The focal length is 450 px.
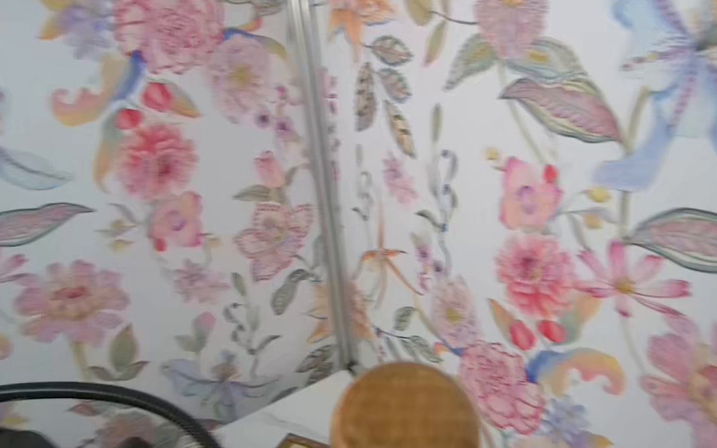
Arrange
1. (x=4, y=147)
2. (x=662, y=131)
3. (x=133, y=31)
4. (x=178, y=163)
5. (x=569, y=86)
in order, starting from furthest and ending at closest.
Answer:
(x=178, y=163), (x=133, y=31), (x=4, y=147), (x=569, y=86), (x=662, y=131)

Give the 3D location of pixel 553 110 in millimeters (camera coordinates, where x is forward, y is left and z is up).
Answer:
(458, -207, 112)

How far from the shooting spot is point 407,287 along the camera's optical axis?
788 mm

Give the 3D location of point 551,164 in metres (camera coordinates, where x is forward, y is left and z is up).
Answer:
(0.472, -0.213, 0.060)

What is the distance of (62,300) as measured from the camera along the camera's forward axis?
77.1 centimetres

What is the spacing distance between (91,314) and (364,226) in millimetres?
490

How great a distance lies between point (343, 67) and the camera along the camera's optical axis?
811 millimetres

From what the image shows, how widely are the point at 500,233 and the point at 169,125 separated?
0.583 meters

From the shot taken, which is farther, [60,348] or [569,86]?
[60,348]

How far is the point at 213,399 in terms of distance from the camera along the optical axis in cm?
91.7

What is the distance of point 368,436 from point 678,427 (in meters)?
0.493

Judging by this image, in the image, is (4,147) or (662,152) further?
(4,147)

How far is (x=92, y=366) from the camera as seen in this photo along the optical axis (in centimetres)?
80.6

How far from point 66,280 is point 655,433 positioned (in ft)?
2.821

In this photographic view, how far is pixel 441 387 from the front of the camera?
0.222 feet

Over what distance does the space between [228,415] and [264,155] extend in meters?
0.505

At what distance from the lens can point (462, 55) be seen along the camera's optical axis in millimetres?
557

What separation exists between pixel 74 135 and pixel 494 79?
641 mm

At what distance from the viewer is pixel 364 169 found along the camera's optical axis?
0.826m

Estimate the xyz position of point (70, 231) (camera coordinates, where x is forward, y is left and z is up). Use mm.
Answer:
(762, 457, -14)

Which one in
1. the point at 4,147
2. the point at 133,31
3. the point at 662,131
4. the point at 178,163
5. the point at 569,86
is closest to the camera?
the point at 662,131

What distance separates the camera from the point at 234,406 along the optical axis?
941 millimetres
